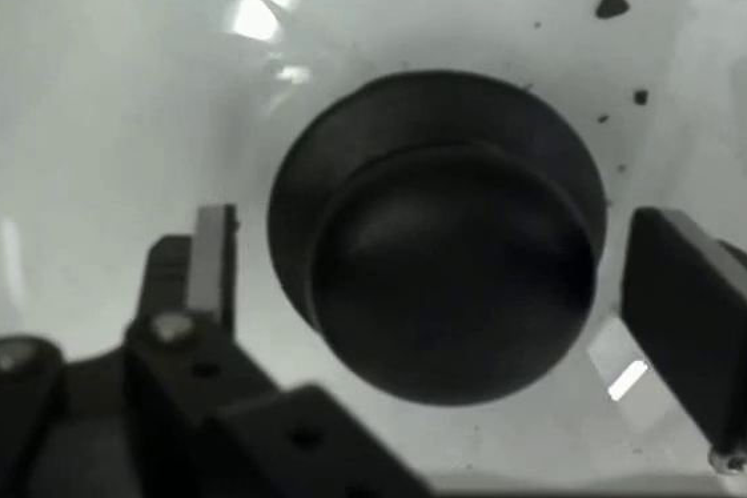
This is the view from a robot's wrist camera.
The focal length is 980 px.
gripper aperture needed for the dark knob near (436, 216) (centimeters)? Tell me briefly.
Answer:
The physical width of the dark knob near (436, 216) comes out to 6.2 centimeters.
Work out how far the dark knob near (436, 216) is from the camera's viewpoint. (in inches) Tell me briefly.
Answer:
The distance between the lens and the dark knob near (436, 216) is 6.4 inches.
